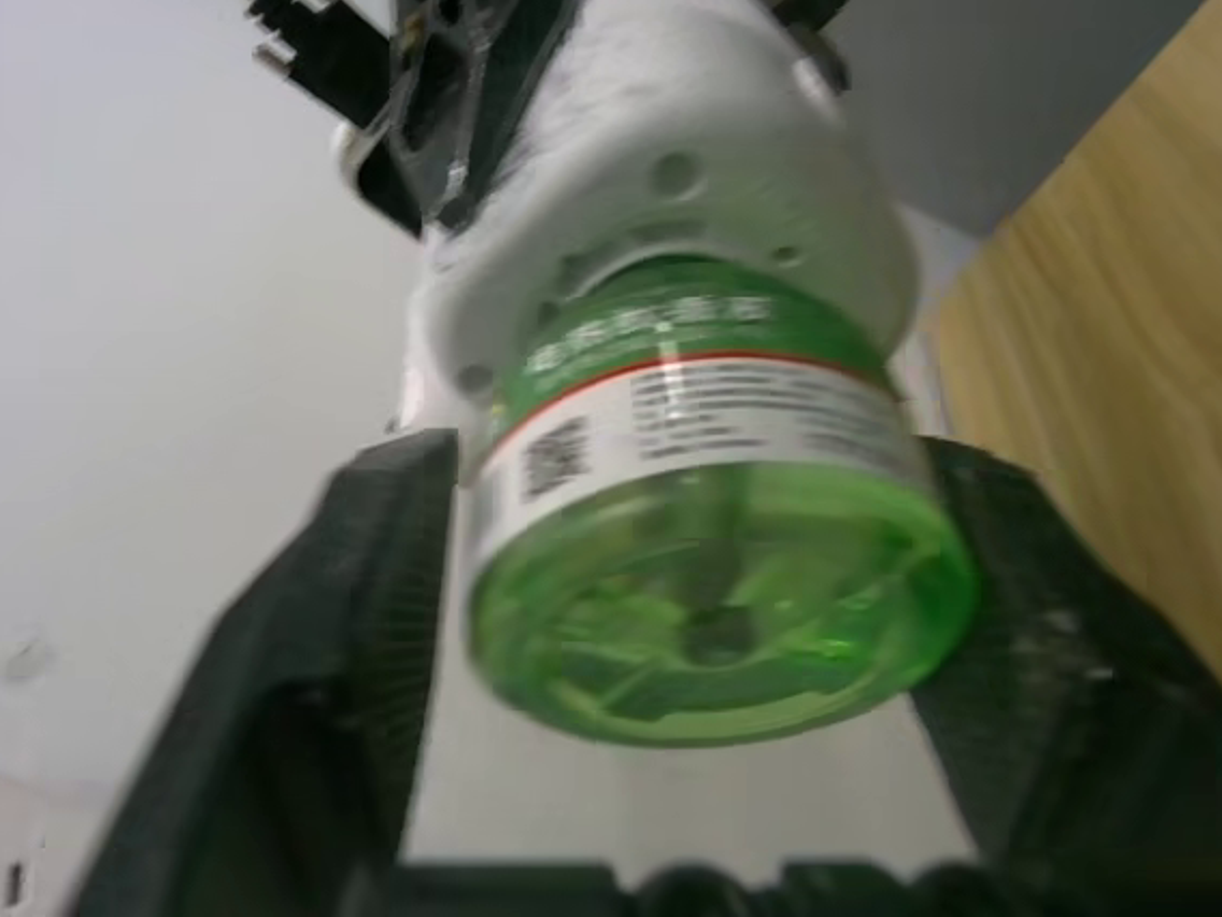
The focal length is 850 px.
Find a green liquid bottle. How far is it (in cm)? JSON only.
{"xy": [670, 584], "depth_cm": 7.5}
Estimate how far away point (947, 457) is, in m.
0.08
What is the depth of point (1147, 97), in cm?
41.7
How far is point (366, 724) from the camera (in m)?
0.07
